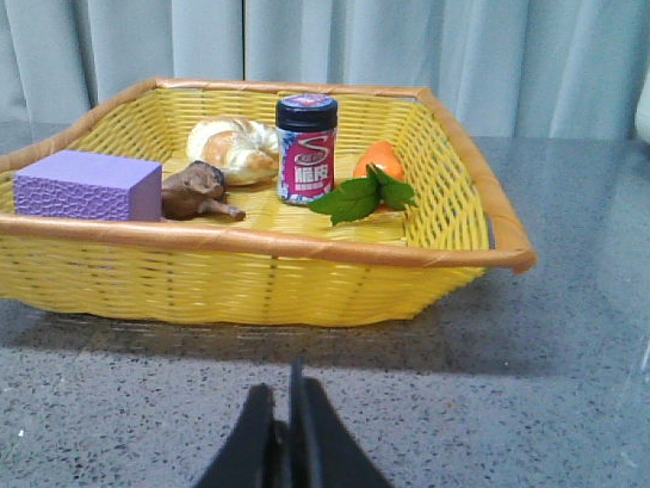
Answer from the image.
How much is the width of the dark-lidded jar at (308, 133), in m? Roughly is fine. 0.04 m
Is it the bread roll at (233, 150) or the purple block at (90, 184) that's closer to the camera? the purple block
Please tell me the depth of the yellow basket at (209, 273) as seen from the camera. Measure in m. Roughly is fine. 0.26 m
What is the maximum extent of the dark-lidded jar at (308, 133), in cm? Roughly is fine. 8 cm
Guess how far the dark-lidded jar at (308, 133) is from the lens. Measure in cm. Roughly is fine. 44 cm
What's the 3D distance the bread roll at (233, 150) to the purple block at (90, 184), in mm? 199 mm
